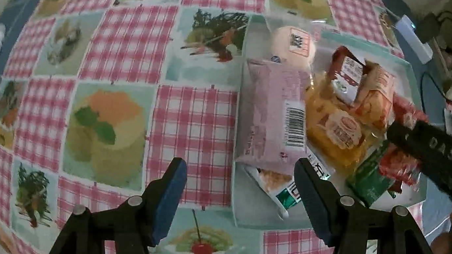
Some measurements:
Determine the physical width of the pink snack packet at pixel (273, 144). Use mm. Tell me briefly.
Somewhere near 57 mm.
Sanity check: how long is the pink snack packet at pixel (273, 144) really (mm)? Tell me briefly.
Looks like 96 mm.
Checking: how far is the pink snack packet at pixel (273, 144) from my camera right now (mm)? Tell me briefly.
About 154 mm from the camera.
